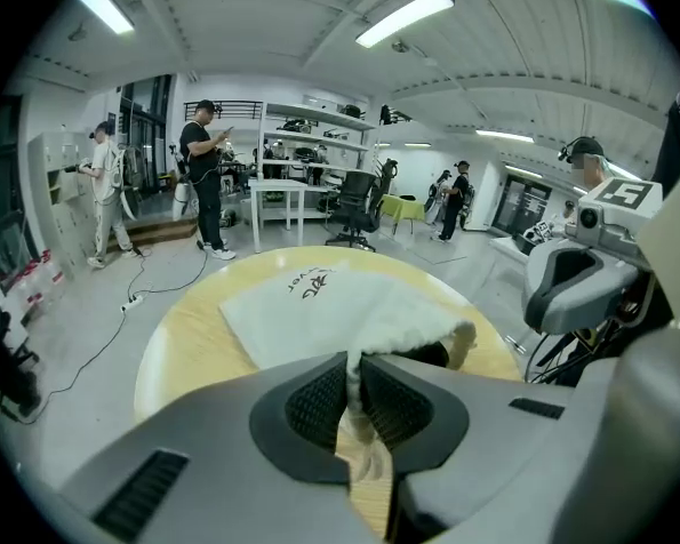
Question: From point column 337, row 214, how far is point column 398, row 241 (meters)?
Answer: 1.52 m

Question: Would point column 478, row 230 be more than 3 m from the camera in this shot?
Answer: yes

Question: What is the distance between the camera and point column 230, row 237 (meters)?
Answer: 2.26 m

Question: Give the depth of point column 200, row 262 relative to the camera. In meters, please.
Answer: 1.65 m

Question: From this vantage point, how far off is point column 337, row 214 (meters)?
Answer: 1.97 m

